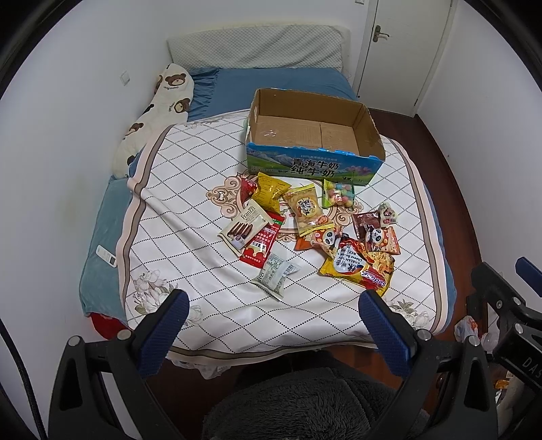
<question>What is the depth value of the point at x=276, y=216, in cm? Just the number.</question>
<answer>47.7</answer>
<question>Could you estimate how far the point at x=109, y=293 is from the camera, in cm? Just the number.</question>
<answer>63.6</answer>
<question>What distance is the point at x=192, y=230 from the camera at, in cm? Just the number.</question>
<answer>44.8</answer>
